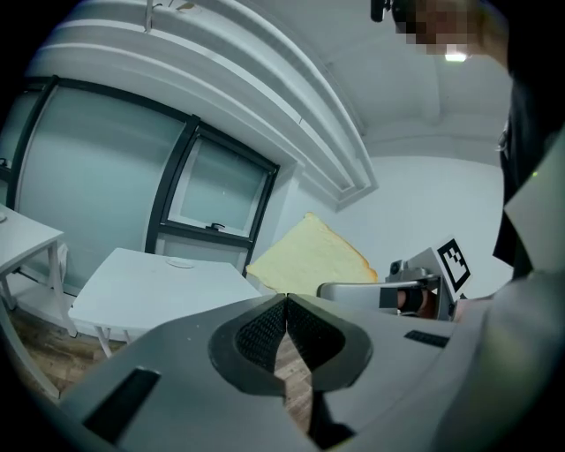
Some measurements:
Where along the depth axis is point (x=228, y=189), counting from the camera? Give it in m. 1.15 m
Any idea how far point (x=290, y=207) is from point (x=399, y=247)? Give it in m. 1.26 m
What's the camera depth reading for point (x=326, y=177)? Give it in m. 1.56 m
